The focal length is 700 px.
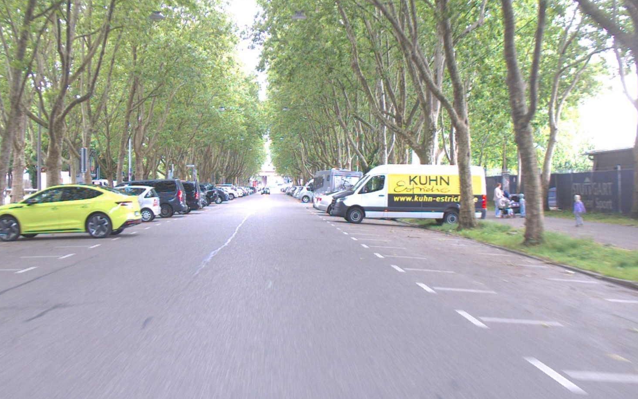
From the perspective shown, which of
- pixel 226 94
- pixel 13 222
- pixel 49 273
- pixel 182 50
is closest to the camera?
pixel 49 273

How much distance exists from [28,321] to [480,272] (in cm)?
863

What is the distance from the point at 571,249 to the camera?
1893 centimetres

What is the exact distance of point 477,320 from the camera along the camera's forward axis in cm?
825

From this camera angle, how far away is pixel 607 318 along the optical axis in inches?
362

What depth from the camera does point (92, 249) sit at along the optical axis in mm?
17296

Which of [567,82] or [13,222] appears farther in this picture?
[567,82]

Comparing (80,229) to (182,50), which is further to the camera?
(182,50)

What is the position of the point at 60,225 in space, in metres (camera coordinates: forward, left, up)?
(20.80, 7.79, -0.74)

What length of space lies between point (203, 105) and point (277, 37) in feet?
75.9

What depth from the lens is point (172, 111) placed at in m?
65.2

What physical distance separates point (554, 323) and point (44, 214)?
16552 millimetres

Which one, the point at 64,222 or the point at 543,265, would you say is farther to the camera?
the point at 64,222

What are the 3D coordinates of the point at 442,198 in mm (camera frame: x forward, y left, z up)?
(31373, -5478, 26)

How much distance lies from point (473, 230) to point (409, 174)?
20.9 feet

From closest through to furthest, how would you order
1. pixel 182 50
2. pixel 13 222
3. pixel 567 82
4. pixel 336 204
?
pixel 13 222
pixel 336 204
pixel 567 82
pixel 182 50

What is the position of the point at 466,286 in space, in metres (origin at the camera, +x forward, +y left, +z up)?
(11.27, -2.35, -1.32)

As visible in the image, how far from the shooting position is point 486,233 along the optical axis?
81.5 ft

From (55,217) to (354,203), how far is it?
553 inches

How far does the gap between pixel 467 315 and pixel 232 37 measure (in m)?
47.5

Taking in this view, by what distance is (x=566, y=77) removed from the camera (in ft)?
138

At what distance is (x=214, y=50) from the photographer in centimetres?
5315

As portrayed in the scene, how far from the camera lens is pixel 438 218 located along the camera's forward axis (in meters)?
33.2
